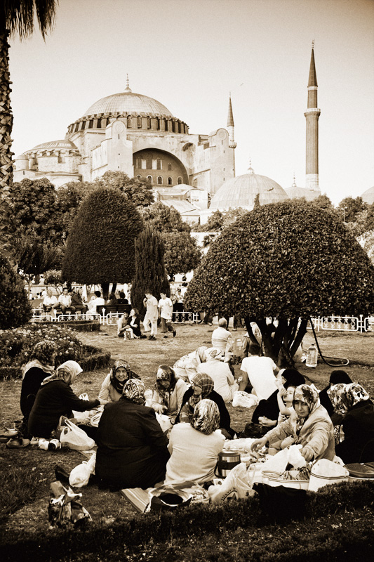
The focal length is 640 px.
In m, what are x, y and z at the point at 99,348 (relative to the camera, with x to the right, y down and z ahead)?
(-1.64, 1.26, 12.08)

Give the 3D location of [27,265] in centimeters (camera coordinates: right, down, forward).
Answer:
(-688, -65, 2767)

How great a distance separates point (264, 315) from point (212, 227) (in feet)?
165

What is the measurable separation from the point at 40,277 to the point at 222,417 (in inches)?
1487

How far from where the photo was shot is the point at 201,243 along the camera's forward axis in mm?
56125

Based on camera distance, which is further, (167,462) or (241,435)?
(241,435)

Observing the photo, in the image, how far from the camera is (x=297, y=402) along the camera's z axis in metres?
4.53

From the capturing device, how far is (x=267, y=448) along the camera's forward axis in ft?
17.1

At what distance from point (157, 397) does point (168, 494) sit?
2.21 metres

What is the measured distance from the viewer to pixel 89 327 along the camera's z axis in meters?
16.1

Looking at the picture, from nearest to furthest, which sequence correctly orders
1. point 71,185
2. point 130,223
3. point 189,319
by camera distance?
point 189,319 < point 130,223 < point 71,185

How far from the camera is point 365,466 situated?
435 centimetres

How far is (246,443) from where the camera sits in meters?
5.24

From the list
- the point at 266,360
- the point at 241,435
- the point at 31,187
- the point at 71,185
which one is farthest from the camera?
the point at 71,185

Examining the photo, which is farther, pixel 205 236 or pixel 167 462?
pixel 205 236

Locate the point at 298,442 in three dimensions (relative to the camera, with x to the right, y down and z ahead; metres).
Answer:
(0.81, 1.17, 4.65)

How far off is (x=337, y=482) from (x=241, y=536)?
781mm

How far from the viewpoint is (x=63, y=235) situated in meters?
43.0

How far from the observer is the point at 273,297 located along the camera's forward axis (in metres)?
8.81

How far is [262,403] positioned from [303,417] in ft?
5.10

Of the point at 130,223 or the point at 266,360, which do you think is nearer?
the point at 266,360

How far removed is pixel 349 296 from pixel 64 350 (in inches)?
165

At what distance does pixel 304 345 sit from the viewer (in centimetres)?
1361
